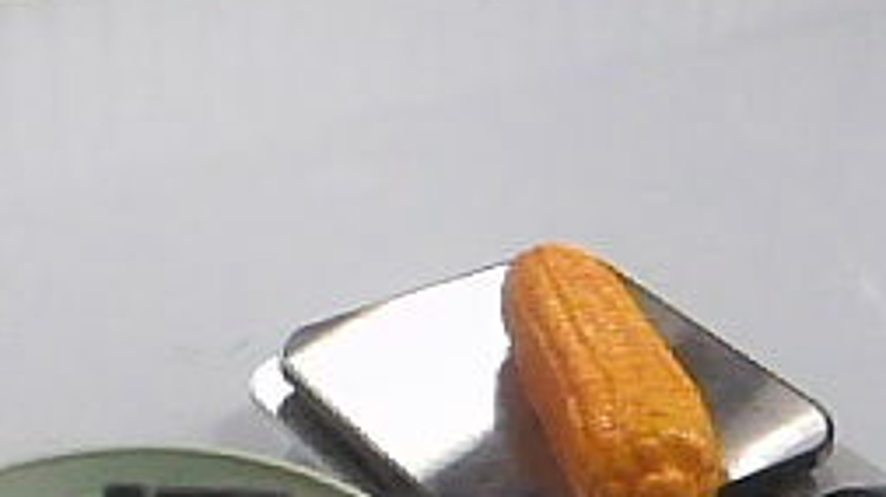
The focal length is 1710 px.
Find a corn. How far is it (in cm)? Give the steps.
Position in the image: (625, 414)
Edge pixels: (541, 422), (673, 356)
Size in the image = √((673 − 541)² + (422 − 356)²) = 148 px
Real size ≈ 4.2 cm
Distance = focal length × real size ÷ size in the image = 1710 × 4.2 ÷ 148 = 48.5 cm
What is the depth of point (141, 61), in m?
0.883
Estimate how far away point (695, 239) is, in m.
0.719
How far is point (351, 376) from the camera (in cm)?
55.2
